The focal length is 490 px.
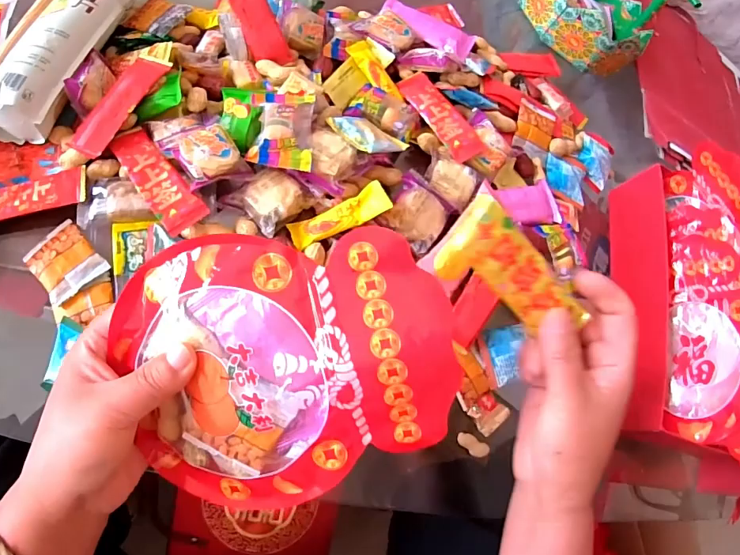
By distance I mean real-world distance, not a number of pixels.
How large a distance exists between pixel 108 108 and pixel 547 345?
0.351 m

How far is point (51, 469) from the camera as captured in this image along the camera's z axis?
0.653 feet

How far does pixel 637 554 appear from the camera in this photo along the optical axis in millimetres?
734

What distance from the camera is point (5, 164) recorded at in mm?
320

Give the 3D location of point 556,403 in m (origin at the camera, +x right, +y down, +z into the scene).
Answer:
(0.107, 0.066, 0.254)

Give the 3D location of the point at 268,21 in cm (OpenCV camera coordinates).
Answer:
(-7.8, -23.0, 38.3)

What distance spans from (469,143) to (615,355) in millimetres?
229

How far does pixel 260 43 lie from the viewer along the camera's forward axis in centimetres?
39.3

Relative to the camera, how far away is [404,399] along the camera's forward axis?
239mm

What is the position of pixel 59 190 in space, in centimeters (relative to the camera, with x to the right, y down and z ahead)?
(-22.9, -7.5, 31.3)

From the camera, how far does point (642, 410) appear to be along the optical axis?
0.362 meters

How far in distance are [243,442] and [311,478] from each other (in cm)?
4.5

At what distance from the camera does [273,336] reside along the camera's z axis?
0.237 meters

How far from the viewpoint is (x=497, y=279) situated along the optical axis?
0.824 ft

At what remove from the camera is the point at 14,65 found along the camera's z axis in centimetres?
27.7
